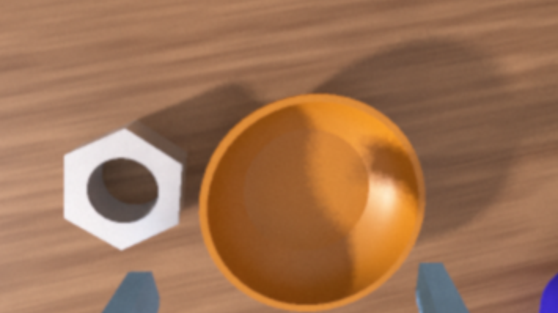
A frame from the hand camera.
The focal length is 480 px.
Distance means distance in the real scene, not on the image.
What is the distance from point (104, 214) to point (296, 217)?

approx. 2.9 in

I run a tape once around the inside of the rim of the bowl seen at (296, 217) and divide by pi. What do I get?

approx. 3.1 in

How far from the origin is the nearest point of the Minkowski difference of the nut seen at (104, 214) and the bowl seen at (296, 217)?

approx. 0.3 in

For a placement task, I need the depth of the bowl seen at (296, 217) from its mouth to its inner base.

approx. 0.8 in

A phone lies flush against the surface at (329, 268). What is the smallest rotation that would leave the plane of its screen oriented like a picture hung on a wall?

approx. 46°

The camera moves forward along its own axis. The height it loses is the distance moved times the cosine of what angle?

approx. 14°

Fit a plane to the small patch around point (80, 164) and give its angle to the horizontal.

approx. 0°

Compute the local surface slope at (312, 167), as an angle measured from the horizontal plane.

approx. 0°

